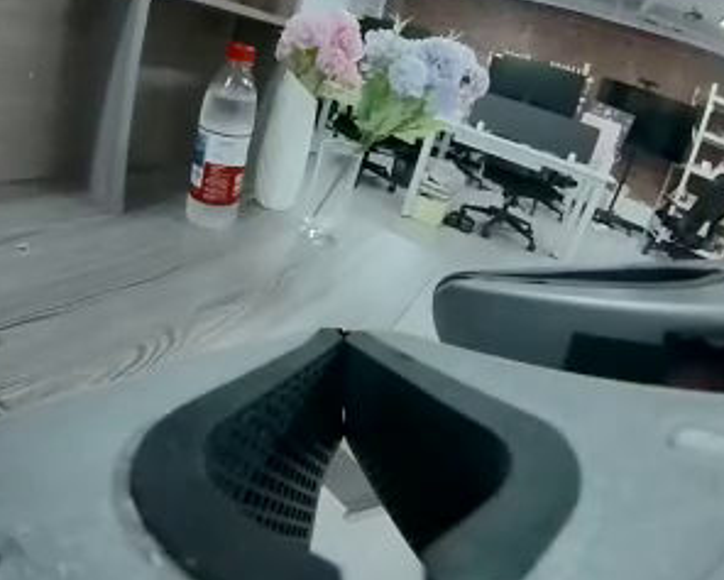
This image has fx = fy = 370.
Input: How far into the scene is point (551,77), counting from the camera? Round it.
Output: 191 cm.
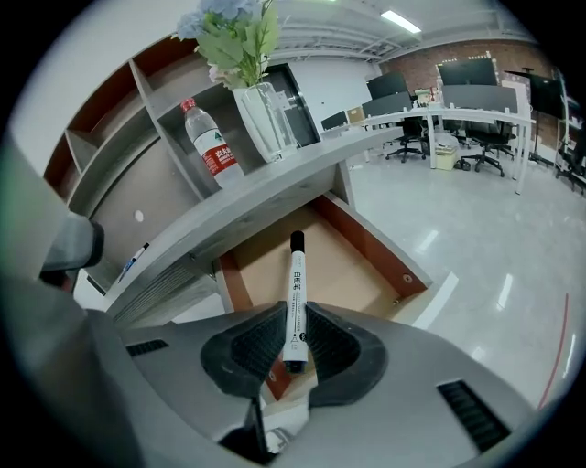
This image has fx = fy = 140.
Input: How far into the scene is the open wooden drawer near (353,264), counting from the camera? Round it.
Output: 18 cm.
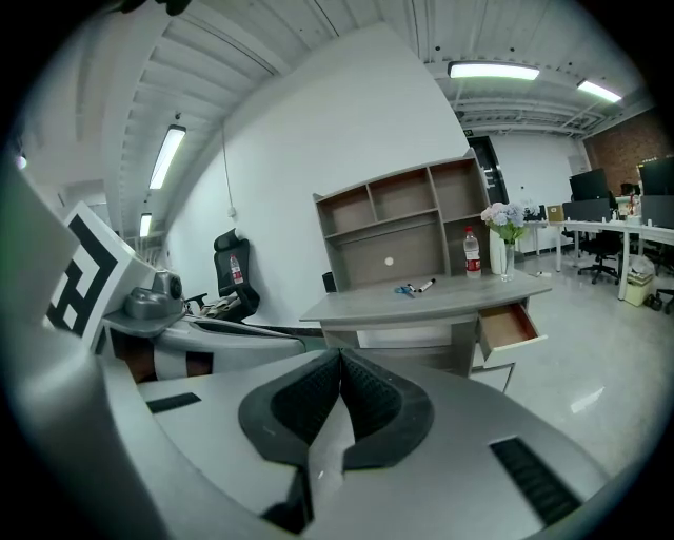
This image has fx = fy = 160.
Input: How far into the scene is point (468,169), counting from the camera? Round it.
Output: 61 cm.
